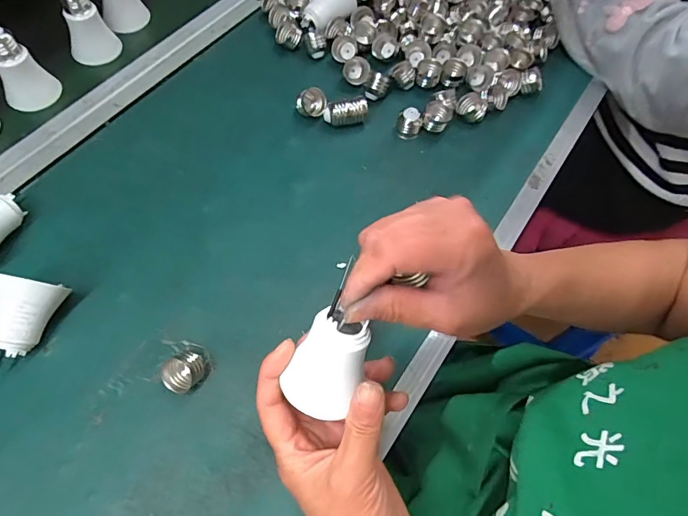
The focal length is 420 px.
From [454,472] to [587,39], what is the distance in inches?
18.86

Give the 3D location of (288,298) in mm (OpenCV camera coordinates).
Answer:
(-47, 34, 351)

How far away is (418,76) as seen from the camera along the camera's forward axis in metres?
0.461

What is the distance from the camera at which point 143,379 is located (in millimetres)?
311

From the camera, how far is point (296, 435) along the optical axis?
9.68 inches

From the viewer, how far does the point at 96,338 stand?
31.9 centimetres

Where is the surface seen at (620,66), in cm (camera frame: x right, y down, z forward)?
(28.4, -19.8, 45.8)

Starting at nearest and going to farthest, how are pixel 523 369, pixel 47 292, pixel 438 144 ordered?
1. pixel 47 292
2. pixel 523 369
3. pixel 438 144

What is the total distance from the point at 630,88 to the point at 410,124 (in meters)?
0.236

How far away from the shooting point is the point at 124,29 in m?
0.465

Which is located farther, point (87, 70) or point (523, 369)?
point (87, 70)

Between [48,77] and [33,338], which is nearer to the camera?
[33,338]

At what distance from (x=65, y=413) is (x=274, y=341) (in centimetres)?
15.9

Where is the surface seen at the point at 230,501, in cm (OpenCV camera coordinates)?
(-7.8, 16.6, 28.3)

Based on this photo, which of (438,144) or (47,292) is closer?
(47,292)

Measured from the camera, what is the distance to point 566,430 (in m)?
0.237

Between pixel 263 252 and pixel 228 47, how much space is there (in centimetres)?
25.7

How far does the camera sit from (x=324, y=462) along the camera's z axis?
0.237 meters

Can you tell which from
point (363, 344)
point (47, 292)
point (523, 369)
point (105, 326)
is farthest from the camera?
point (523, 369)

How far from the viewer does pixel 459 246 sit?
204 mm

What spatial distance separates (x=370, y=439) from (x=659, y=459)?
0.130 metres

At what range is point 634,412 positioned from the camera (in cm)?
22.3

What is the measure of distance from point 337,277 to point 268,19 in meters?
0.325
